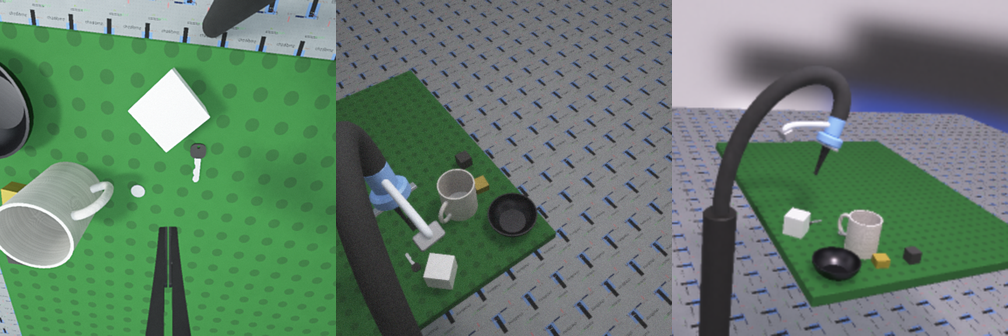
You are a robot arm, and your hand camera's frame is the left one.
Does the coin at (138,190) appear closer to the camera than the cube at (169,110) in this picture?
No.
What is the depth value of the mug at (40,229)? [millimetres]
287 millimetres.
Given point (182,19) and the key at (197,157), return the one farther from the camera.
Point (182,19).
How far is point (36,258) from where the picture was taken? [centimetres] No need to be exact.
26 centimetres.
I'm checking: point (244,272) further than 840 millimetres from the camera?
No.
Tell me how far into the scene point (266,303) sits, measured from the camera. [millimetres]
397 millimetres.
